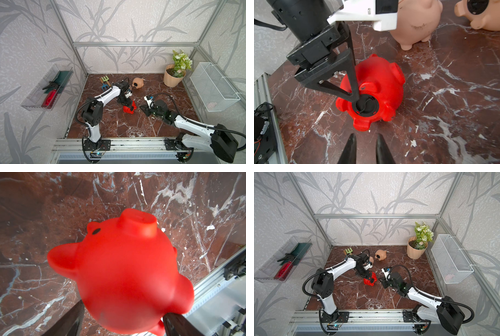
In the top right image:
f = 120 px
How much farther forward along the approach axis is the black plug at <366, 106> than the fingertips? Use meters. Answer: approx. 0.085 meters
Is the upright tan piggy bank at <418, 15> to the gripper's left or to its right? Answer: right
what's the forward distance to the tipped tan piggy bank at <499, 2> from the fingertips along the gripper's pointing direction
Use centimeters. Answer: approx. 15.5 centimeters
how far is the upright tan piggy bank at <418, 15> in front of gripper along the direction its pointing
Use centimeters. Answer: approx. 19.4 centimeters
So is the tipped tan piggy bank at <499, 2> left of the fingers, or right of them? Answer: right
